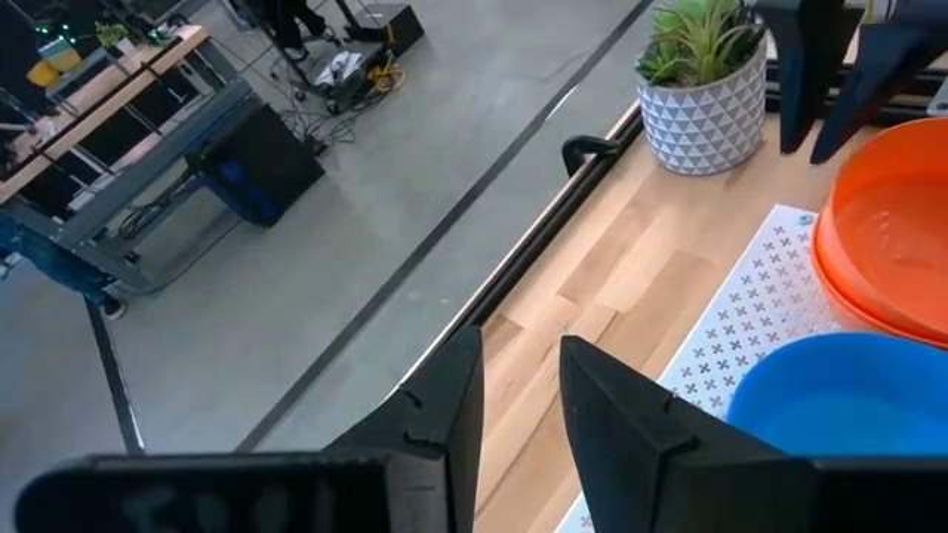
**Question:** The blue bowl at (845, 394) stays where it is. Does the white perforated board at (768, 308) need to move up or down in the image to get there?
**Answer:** Down

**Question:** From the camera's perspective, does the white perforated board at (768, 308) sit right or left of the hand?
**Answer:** Right

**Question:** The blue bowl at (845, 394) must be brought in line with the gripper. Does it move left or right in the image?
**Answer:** Left

